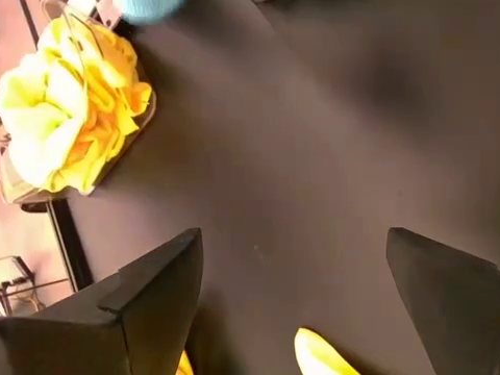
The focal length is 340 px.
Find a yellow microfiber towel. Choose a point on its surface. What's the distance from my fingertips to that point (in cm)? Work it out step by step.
Where the fingertips would meet: at (296, 249), depth ≈ 11.0 cm
Yellow microfiber towel: at (73, 95), depth ≈ 40.2 cm
Forward = object depth - fingertip depth = 40.2 - 11.0 = 29.2 cm
Right of the fingertips ≈ -24.0 cm
Down from the fingertips ≈ -13.4 cm
Distance = sqrt(forward^2 + right^2 + down^2) = sqrt(29.2^2 + (-24.0)^2 + (-13.4)^2) = 40.1 cm
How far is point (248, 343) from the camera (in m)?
0.360
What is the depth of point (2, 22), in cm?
285.6
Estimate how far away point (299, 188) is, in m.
0.331
